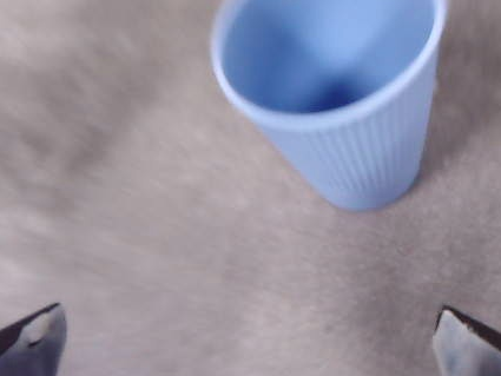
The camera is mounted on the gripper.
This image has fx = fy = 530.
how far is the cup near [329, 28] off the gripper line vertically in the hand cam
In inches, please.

up by 2.5 inches

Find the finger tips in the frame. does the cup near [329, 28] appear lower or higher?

higher

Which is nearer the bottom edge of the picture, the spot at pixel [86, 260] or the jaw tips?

the jaw tips

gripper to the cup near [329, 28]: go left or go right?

right

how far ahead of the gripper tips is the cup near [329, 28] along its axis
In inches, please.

5.0 inches

